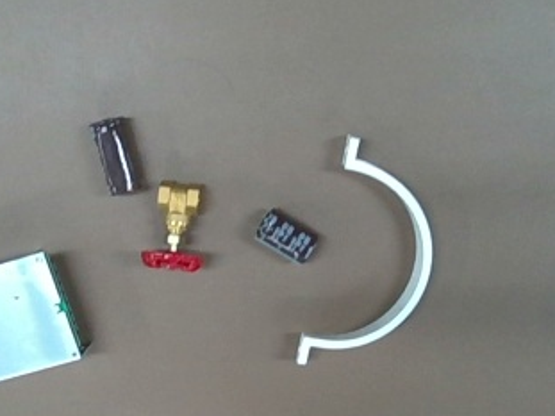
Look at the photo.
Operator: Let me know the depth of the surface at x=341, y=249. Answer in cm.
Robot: 61.0 cm
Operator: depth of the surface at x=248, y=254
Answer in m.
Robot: 0.608 m
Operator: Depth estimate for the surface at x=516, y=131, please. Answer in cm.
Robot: 60.2 cm
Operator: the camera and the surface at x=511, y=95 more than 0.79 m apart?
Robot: nope
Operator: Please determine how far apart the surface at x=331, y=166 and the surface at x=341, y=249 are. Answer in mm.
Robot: 72 mm
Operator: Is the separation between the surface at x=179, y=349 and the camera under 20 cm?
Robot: nope
